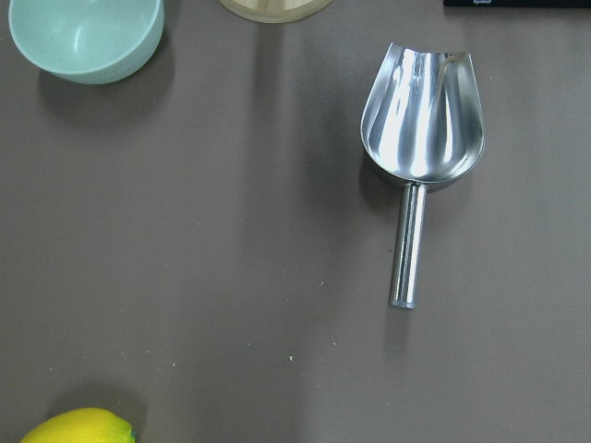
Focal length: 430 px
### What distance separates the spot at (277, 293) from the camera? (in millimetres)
It's roughly 362 millimetres from the lens.

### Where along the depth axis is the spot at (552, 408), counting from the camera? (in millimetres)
Its depth is about 330 millimetres.

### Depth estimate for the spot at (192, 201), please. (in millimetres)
Depth: 383 millimetres.

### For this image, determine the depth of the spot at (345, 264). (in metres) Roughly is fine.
Estimated at 0.36 metres.

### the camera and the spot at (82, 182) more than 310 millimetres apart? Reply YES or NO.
YES

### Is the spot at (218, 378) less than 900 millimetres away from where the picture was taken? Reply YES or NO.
YES

